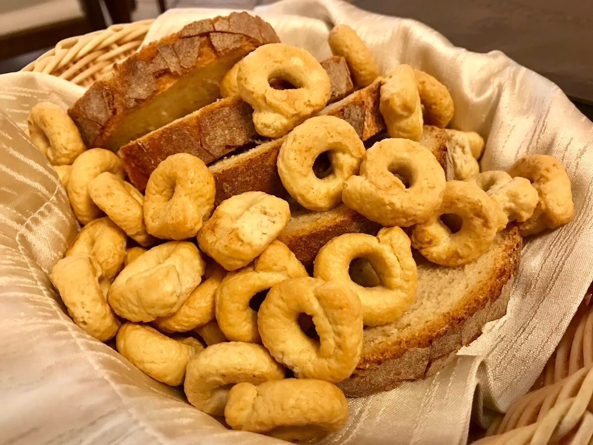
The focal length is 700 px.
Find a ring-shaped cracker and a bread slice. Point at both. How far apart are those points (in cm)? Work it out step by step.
Ring-shaped cracker: pixel (384, 266), depth ≈ 25.9 cm
Bread slice: pixel (209, 130), depth ≈ 28.6 cm
Offset in the image plane ≈ 8.8 cm
Depth offset = 28.6 - 25.9 = 2.7 cm
Distance = √(offset in the image plane² + depth offset²) = √(8.8² + 2.7²) = 9.2 cm
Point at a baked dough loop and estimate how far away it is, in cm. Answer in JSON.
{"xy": [326, 320], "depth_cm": 23.6}
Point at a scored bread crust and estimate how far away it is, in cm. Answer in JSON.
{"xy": [166, 74], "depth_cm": 29.6}
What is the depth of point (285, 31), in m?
0.374
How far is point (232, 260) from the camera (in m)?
0.250
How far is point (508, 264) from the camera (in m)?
0.275
